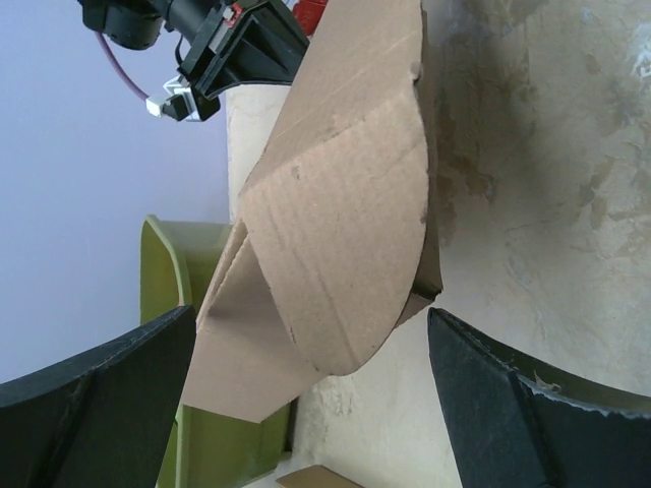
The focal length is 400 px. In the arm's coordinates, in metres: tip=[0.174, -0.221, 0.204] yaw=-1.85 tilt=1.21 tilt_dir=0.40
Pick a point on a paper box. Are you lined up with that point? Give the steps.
Paper box: at (329, 261)
Going straight down, the gripper lands at: (573, 282)
Gap right in the picture ≈ 0.047 m (measured parallel to the ground, though from here the point appears left of the landing spot)
Gap up in the picture ≈ 0.022 m
Picture right, in the arm's axes = (cos(yaw), sin(yaw)) = (cos(-1.85), sin(-1.85)) = (-0.276, -0.961)
Picture up, in the arm's axes = (-sin(yaw), cos(yaw)) = (0.961, -0.276)
Move = gap right × picture right + gap up × picture up = 0.047 × (-0.276, -0.961) + 0.022 × (0.961, -0.276) = (0.008, -0.051) m
Goal = tip + move = (0.174, -0.221) + (0.008, -0.051) = (0.182, -0.272) m
Distance to move = √(0.008² + (-0.051)²) = 0.052 m
Lined up (within 0.02 m)? 0.052 ≥ 0.02, so no
